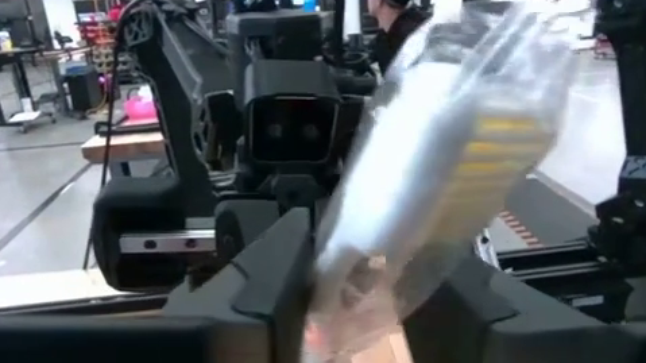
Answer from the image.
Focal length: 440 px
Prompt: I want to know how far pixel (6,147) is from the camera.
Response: about 4382 mm

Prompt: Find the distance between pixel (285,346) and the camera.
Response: about 74 mm

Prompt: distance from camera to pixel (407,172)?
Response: about 64 mm

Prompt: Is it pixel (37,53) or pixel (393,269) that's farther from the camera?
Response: pixel (37,53)

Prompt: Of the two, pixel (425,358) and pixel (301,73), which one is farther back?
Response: pixel (301,73)

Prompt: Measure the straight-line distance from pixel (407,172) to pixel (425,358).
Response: about 44 mm

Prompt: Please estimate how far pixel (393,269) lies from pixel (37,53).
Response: about 5666 mm

